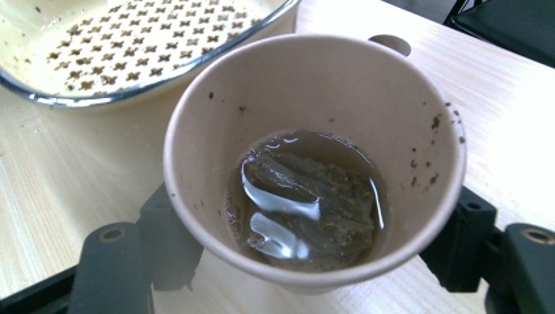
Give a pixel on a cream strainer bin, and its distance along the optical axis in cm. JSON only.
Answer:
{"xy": [131, 45], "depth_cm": 15.5}

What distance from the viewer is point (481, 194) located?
0.209 m

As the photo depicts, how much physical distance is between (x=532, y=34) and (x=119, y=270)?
0.997 metres

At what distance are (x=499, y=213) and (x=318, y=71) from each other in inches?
7.53

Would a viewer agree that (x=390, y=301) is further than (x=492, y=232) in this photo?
Yes

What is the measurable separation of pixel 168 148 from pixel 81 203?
194 mm

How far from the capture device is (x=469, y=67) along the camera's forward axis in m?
0.293

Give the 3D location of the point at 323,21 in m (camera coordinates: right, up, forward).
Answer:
(0.059, 0.169, 0.354)

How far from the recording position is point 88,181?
22.7 cm

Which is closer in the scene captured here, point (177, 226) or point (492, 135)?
point (177, 226)

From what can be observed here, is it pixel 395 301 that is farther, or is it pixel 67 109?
pixel 395 301

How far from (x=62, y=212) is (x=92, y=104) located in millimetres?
167

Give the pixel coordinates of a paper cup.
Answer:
(314, 162)

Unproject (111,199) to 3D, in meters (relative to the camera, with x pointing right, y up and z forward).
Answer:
(-0.126, -0.033, 0.216)

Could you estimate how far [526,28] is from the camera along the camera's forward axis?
2.389ft

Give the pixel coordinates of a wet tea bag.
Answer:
[308, 209]

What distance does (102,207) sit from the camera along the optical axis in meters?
0.212

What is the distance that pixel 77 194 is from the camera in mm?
220

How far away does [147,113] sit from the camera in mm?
102

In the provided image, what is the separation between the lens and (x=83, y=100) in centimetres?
9.2
